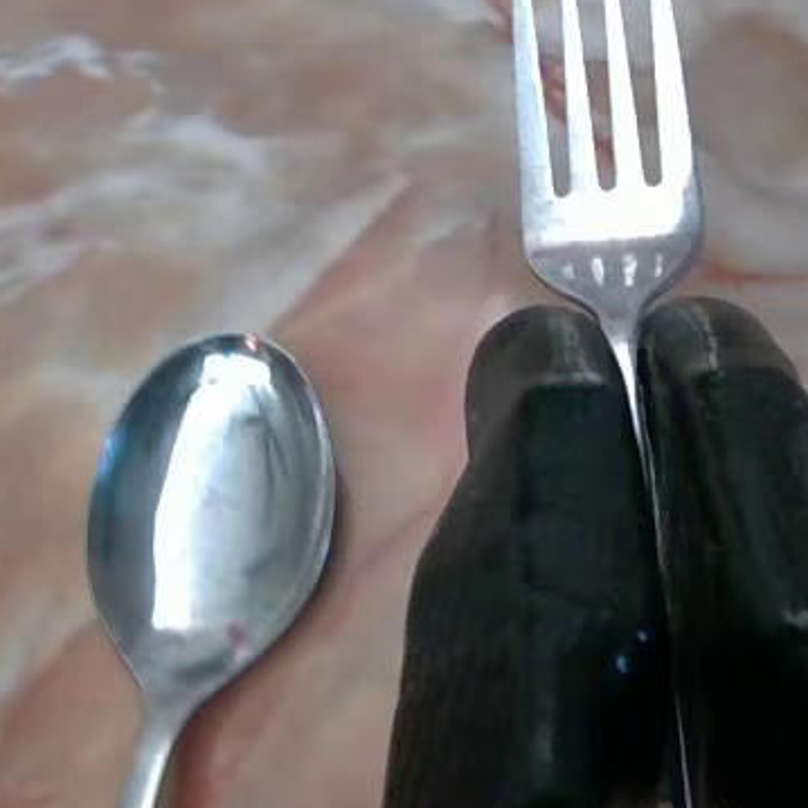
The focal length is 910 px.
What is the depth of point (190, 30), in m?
0.270
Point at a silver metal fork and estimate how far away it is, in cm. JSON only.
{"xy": [617, 244], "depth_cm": 11.7}
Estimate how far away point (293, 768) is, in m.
0.138
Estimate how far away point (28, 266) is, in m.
0.207
